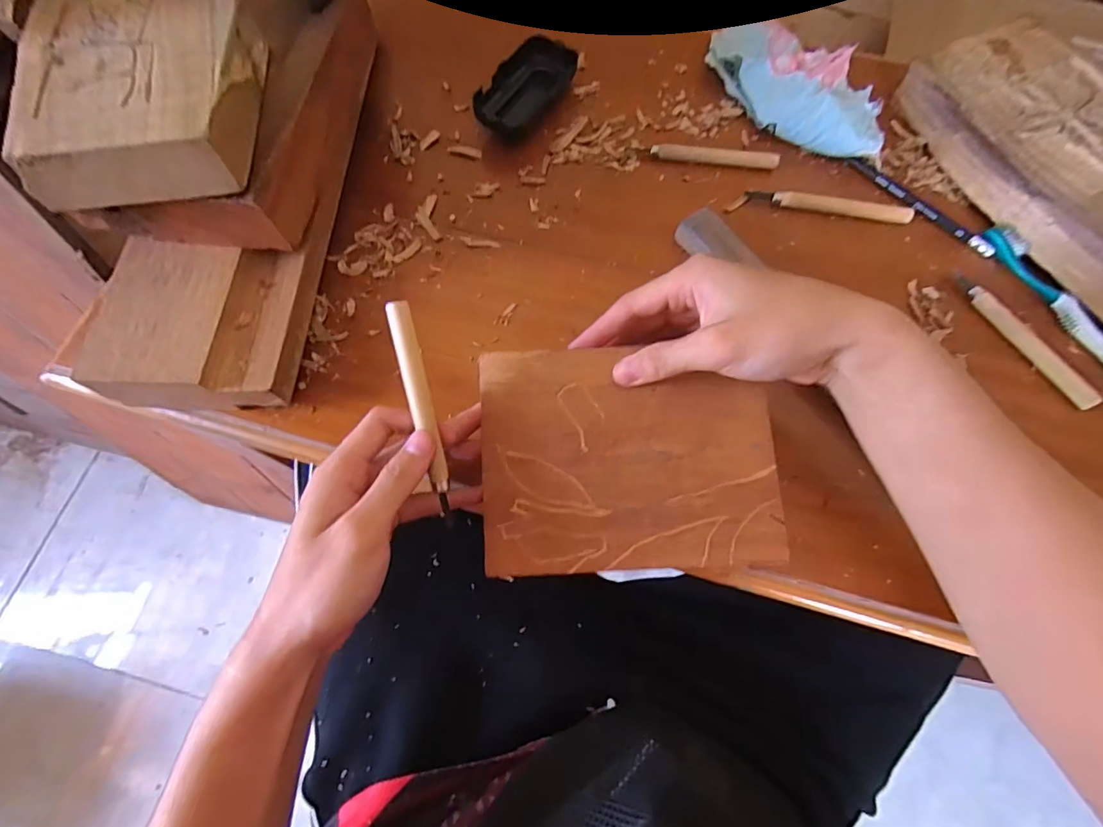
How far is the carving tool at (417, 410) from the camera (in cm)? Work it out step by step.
Edges: (396, 301), (449, 520)
Physical size parallel to the image plane ≈ 12.3 cm
Apparent size = √((449 - 396)² + (520 - 301)²) = 225 px
Focal length ≈ 500 px
Distance from the camera = focal length × physical size / apparent size = 500 × 12.3 / 225 = 27.3 cm
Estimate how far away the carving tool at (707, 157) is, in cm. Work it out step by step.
Edges: (648, 150), (779, 163)
Physical size parallel to the image plane ≈ 11.0 cm
Apparent size = √((779 - 648)² + (163 - 150)²) = 132 px
Distance from the camera = focal length × physical size / apparent size = 500 × 11.0 / 132 = 41.7 cm
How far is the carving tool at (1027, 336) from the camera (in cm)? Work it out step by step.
Edges: (959, 276), (1094, 407)
Physical size parallel to the image plane ≈ 13.5 cm
Apparent size = √((1094 - 959)² + (407 - 276)²) = 188 px
Distance from the camera = focal length × physical size / apparent size = 500 × 13.5 / 188 = 35.9 cm
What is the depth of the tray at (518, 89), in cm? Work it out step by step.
Edges: (564, 43), (489, 131)
Physical size parallel to the image plane ≈ 10.1 cm
Apparent size = √((564 - 489)² + (131 - 43)²) = 116 px
Distance from the camera = focal length × physical size / apparent size = 500 × 10.1 / 116 = 43.5 cm
